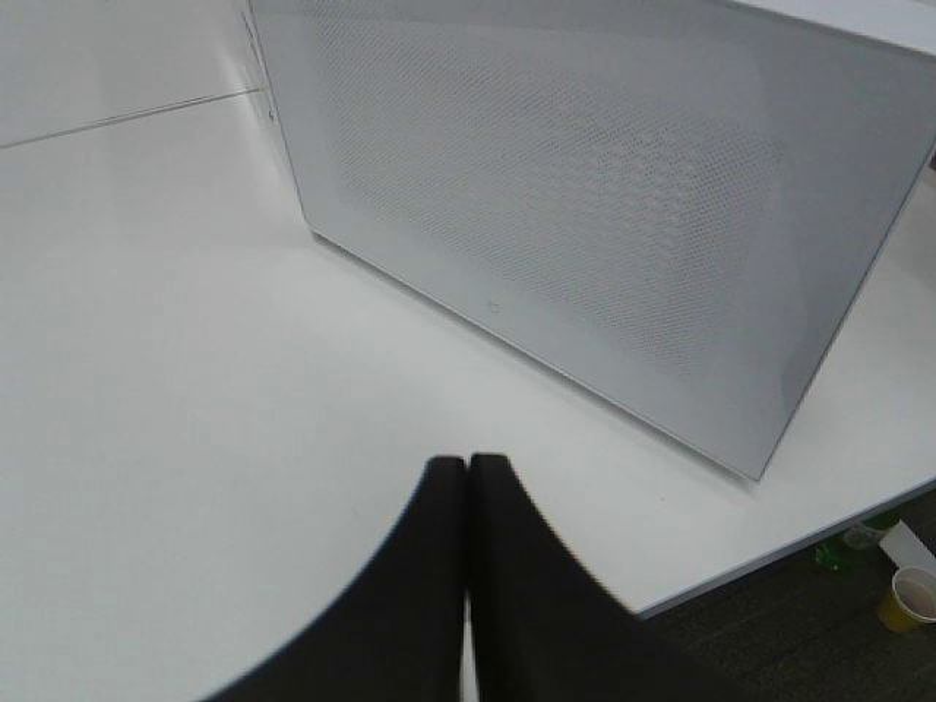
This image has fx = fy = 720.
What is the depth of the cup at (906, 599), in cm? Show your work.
Physical span: about 9.6 cm
Edge pixels: (906, 568), (906, 631)
Span in the image = 631 - 568 = 63 px
Distance = focal length * physical span / span in the image = 720 * 9.6 / 63 = 109.7 cm
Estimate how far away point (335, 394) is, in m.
0.447
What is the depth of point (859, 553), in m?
1.148
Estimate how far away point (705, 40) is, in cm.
25.1
